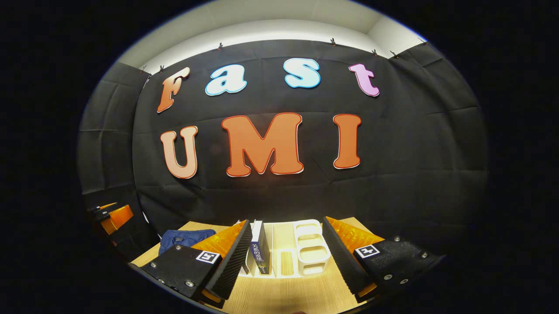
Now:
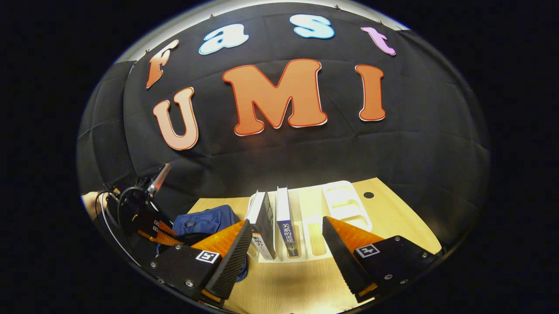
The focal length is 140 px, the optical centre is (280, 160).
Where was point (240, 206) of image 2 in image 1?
hidden
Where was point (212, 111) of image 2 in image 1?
[210, 151]
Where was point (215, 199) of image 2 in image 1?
[202, 224]
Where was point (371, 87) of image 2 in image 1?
[347, 137]
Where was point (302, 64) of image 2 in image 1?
[286, 118]
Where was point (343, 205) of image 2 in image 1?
[309, 238]
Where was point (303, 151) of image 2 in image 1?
[282, 194]
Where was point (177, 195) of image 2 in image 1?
[171, 214]
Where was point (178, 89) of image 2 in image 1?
[184, 123]
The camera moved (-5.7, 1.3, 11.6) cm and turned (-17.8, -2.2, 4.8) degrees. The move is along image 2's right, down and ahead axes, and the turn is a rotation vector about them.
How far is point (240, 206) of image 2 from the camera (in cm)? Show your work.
Match in image 1: hidden, so can't triangulate
Depth by eye ≈ 65.9 cm
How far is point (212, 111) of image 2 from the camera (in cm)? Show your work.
Match in image 1: (210, 151)
Lens distortion: too large to triangulate
Depth by eye ≈ 49.2 cm
